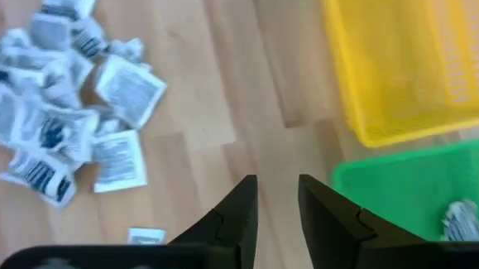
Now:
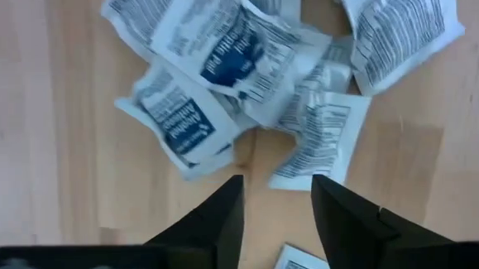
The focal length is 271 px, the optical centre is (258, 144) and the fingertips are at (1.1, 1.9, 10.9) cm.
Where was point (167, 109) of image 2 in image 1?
[28, 170]
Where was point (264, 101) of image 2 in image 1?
[79, 149]
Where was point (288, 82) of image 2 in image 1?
[86, 135]
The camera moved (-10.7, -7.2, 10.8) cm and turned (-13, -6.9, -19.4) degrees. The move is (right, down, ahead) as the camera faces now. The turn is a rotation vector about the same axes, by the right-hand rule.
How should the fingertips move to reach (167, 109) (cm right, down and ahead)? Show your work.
Match in image 1: (28, 170)
Lens distortion: small
Without the rotation = (28, 170) rotated by (13, 6.9, 19.4) degrees = (86, 41)
Shift in x = 86 − 167 = -81 px
Pixels from centre = 86 − 258 = -172 px
Depth = (focal length × move right − pixels from centre × move ahead) / shift = (271 × (-10.7) − (-172) × 10.8) / (-81) = (-2899.7 − (-1857.6)) / (-81) = -1042.1 / (-81) = 12.9 cm
Right of the camera = (x − centre x) × depth / focal length = (167 − 258) × 12.9 / 271 = -4.3 cm
Down from the camera = (y − centre y) × depth / focal length = (109 − 144) × 12.9 / 271 = -1.7 cm
Offset = (right, down, depth) − fingertips = (-4.3, -1.7, 12.9) − (1.1, 1.9, 10.9) = (-5.4, -3.6, 2.0) cm
Between the fingers? no
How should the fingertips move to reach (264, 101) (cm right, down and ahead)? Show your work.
Match in image 1: (79, 149)
Lens distortion: small
Without the rotation = (79, 149) rotated by (13, 6.9, 19.4) degrees = (134, 36)
Shift in x = 134 − 264 = -130 px
Pixels from centre = 134 − 258 = -124 px
Depth = (focal length × move right − pixels from centre × move ahead) / shift = (271 × (-10.7) − (-124) × 10.8) / (-130) = (-2899.7 − (-1339.2)) / (-130) = -1560.5 / (-130) = 12.0 cm
Right of the camera = (x − centre x) × depth / focal length = (264 − 258) × 12.0 / 271 = 0.3 cm
Down from the camera = (y − centre y) × depth / focal length = (101 − 144) × 12.0 / 271 = -1.9 cm
Offset = (right, down, depth) − fingertips = (0.3, -1.9, 12.0) − (1.1, 1.9, 10.9) = (-0.8, -3.8, 1.1) cm
Between the fingers? no
